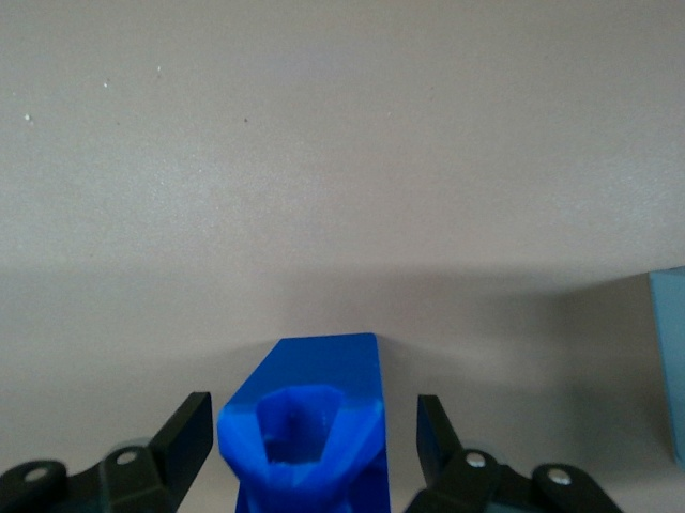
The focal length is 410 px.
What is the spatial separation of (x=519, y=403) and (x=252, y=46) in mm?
205

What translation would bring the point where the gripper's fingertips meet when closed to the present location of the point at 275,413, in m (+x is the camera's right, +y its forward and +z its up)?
(-0.011, -0.038, 0.009)

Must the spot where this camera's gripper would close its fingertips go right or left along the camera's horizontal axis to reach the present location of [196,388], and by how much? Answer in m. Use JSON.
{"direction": "left", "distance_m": 0.062}

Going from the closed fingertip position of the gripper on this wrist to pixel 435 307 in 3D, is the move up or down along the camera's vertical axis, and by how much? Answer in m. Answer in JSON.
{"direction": "up", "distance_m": 0.030}

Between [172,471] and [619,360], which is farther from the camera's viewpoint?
[619,360]

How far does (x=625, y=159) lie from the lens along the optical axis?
0.596ft

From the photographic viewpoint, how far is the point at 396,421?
0.190 metres

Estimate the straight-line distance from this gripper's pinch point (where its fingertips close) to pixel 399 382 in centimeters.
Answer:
4.9

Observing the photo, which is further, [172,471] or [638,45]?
[638,45]

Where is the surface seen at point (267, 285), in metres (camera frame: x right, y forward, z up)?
(-0.037, 0.192, -0.013)

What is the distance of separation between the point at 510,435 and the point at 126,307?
189 millimetres

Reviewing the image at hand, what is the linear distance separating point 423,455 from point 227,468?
0.111 m

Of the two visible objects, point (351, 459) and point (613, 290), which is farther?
point (613, 290)

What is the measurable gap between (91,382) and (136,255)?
0.215 feet

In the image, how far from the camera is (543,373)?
18.6cm

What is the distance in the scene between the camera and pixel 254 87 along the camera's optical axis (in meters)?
0.189

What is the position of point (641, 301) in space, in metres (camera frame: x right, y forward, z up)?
(0.132, 0.183, -0.020)

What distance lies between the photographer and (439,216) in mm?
187

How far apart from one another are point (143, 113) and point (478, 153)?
0.156m

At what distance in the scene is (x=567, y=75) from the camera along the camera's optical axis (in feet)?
0.596

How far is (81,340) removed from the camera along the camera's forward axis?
0.647 ft

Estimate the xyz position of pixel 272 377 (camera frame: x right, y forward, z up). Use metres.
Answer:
(-0.025, 0.136, -0.040)

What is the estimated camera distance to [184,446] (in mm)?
116

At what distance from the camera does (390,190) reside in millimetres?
187

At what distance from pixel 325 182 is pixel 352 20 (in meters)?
0.074
